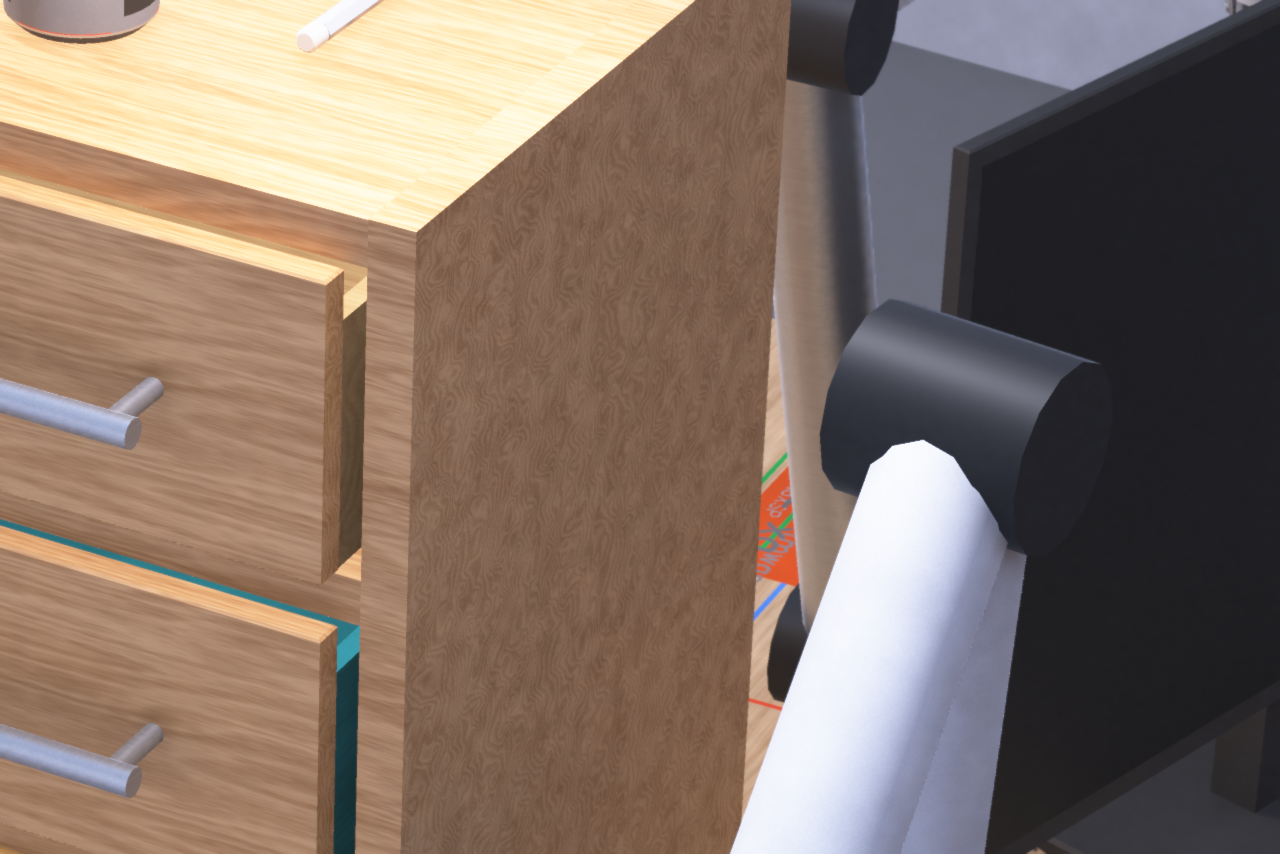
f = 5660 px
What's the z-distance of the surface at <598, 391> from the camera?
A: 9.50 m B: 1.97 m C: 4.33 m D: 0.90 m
B
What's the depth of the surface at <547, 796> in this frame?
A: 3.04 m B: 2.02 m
B
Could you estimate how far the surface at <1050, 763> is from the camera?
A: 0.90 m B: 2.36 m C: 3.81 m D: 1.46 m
B
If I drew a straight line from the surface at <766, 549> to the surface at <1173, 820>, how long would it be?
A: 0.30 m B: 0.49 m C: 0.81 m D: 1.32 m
A
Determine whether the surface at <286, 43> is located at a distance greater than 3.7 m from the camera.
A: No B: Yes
A
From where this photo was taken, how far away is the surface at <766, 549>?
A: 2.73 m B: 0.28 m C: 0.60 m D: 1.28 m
A
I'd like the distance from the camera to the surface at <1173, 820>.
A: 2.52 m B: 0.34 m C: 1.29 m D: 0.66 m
A
